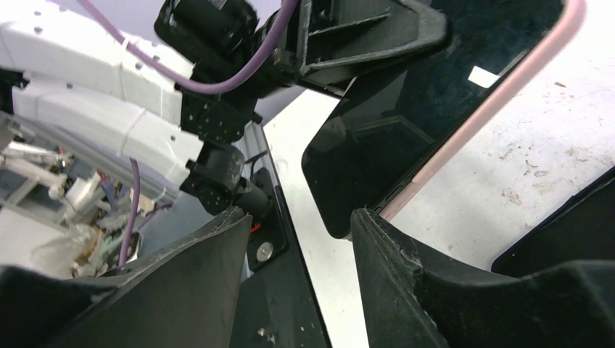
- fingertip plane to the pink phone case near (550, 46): 0.021 m
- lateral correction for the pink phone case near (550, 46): Right
